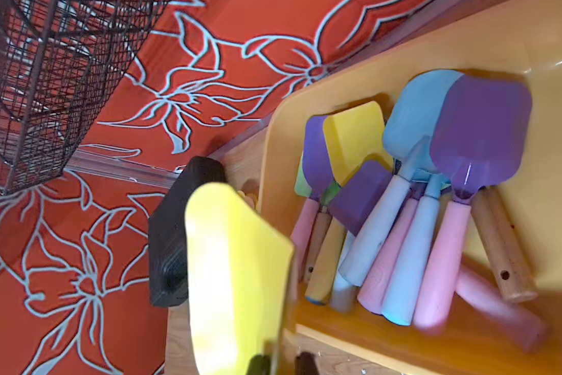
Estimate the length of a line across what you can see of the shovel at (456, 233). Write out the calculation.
Real size: about 19.6 cm
Opposite edges: (433, 331), (493, 79)
Apparent size = sqrt((493 - 433)^2 + (331 - 79)^2) = 259 px
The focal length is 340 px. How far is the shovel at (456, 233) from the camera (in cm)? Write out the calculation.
Depth = focal length * real size / apparent size = 340 * 19.6 / 259 = 25.7 cm
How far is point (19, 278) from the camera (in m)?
0.640
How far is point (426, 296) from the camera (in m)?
0.276
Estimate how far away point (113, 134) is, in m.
0.685
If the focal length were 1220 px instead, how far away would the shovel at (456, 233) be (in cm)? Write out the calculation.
Depth = focal length * real size / apparent size = 1220 * 19.6 / 259 = 92.3 cm
